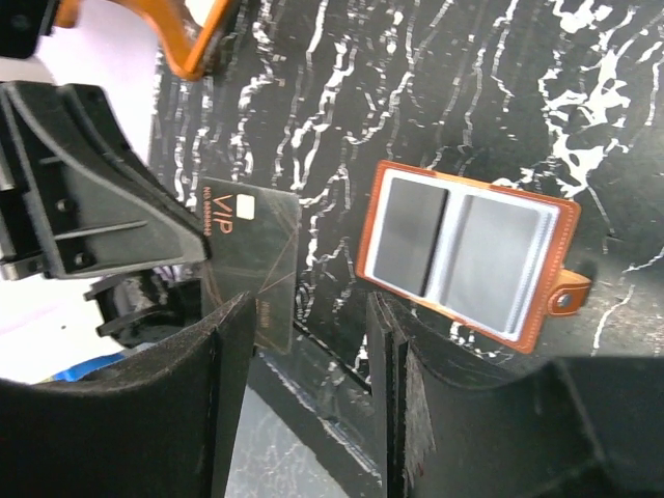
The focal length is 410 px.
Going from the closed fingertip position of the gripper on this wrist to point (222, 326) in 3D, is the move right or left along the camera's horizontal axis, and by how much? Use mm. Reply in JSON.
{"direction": "left", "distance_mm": 20}

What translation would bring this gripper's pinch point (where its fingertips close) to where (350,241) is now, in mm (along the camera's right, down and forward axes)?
(24, -28, 231)

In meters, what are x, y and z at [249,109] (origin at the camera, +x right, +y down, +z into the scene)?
(-0.096, -0.165, 0.468)

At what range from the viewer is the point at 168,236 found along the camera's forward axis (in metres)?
0.203

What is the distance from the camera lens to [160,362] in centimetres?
8.1

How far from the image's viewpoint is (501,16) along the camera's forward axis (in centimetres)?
26.7

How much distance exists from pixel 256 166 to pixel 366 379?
0.862 ft

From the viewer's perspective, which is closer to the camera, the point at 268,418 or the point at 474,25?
the point at 474,25

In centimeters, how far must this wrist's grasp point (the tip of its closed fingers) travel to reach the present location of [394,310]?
4.1

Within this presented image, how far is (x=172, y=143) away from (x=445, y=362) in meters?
0.617

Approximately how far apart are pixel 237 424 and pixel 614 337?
0.230m

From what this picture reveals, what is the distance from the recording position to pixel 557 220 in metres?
0.252

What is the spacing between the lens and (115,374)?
0.073 m

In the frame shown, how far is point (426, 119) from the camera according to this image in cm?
31.3

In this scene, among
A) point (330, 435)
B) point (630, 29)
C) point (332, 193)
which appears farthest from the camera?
point (330, 435)

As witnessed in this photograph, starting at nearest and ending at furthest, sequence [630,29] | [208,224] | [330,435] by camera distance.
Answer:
[208,224]
[630,29]
[330,435]

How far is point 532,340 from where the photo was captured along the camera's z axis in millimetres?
268

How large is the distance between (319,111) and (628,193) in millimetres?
264

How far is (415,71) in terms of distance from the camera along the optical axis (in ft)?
1.034

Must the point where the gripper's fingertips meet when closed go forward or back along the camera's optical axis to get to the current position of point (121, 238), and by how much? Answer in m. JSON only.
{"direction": "forward", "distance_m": 0.061}

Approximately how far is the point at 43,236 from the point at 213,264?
0.088 metres

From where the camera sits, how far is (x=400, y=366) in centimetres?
9.5

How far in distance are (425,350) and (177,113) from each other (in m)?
0.599

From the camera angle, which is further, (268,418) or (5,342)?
(268,418)

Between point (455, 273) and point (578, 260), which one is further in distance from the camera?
point (455, 273)

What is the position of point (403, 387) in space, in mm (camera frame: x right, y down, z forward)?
(16, 31, 93)

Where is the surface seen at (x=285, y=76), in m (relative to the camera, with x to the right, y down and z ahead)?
(-0.048, -0.182, 0.420)
